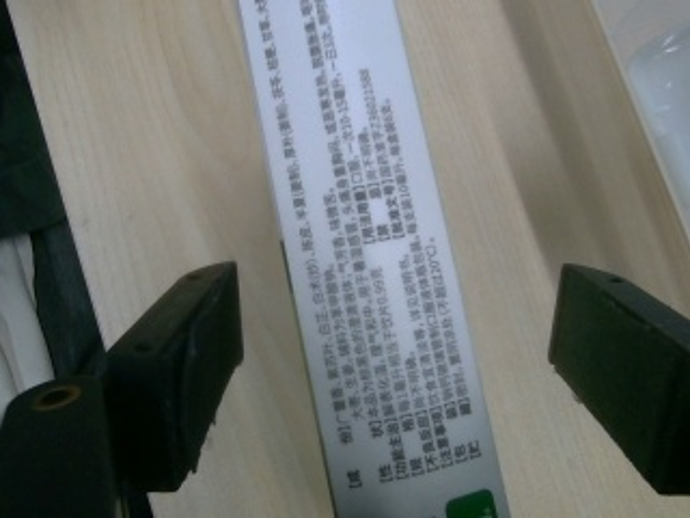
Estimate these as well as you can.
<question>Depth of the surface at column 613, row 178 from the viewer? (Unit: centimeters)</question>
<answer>Roughly 17.6 centimeters.</answer>
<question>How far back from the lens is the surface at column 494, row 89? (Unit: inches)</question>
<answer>Roughly 7.0 inches.</answer>
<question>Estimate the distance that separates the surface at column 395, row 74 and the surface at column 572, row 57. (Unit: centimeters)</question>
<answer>Roughly 13.7 centimeters.</answer>
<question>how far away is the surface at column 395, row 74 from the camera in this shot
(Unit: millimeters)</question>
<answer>Roughly 78 millimeters.</answer>
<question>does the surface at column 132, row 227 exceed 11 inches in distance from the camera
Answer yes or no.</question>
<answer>No.</answer>
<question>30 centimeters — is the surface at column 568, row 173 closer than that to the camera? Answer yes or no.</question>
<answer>Yes.</answer>
